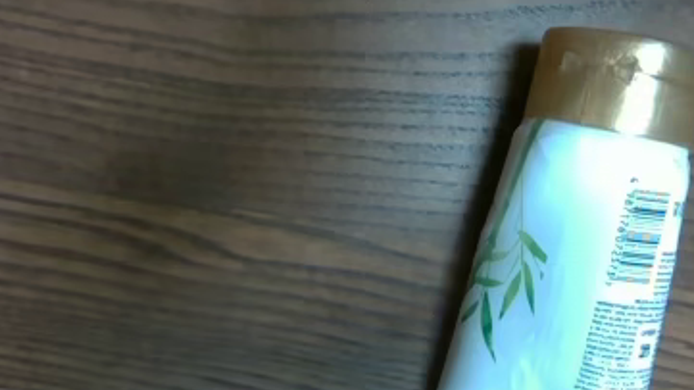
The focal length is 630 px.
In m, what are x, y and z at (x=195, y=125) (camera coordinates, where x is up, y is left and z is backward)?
(0.021, 0.047, -0.206)

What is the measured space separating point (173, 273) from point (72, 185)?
4.1cm

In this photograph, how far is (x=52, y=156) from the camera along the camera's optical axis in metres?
0.209

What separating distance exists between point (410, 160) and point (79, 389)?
0.439ft

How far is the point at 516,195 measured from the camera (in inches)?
6.89

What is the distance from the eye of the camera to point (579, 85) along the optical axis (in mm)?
165

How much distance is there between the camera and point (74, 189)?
0.687 ft

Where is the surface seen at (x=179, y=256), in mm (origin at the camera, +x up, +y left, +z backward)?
(-20, 53, -210)

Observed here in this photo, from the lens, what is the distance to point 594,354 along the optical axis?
167 millimetres

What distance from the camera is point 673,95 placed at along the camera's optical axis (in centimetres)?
16.1

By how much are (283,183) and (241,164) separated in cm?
1.4

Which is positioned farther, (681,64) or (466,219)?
(466,219)

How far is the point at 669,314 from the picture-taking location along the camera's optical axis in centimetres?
20.7

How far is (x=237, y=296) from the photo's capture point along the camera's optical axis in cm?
21.1

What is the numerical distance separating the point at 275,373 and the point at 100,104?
10.2 centimetres

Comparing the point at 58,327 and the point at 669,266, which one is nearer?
the point at 669,266

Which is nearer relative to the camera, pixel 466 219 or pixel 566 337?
pixel 566 337

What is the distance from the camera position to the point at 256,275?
0.690ft

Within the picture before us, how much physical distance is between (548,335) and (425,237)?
0.054 metres

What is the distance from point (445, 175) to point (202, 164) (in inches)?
3.05

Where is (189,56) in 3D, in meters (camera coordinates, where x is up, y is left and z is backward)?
(0.042, 0.048, -0.204)
